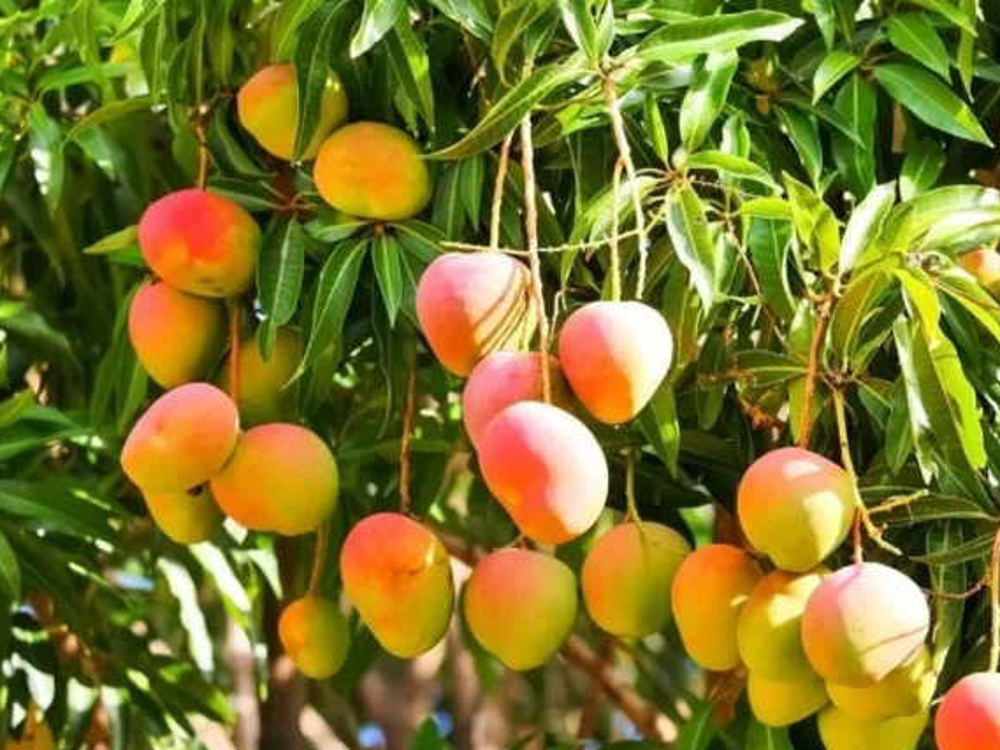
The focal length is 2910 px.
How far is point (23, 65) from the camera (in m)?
2.73
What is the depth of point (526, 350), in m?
2.05
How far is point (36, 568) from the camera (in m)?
2.62
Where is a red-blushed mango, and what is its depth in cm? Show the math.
Position in the image: (399, 582)
Edge pixels: (373, 515), (424, 652)
Apparent size = sqrt((424 - 373)**2 + (652 - 515)**2) = 146 px
Real size ~ 11.0 cm
Distance = focal length * real size / apparent size = 2910 * 11.0 / 146 = 219.2 cm
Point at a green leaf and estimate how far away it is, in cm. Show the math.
Position in the image: (714, 36)
Edge pixels: (637, 50), (802, 20)
Apparent size = sqrt((802 - 637)**2 + (50 - 20)**2) = 168 px
Real size ~ 12.4 cm
Distance = focal length * real size / apparent size = 2910 * 12.4 / 168 = 214.8 cm
